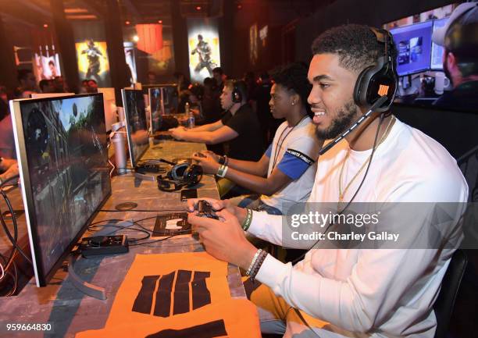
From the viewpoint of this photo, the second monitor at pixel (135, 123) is 71.3 inches away.
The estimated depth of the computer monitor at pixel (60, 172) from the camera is 36.8 inches.
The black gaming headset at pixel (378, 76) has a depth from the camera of 39.7 inches.
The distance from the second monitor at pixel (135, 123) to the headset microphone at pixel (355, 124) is 41.1 inches.
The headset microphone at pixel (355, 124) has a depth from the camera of 40.0 inches.
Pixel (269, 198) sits 68.7 inches from the camera.
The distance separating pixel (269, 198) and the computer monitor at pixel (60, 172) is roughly 37.4 inches.
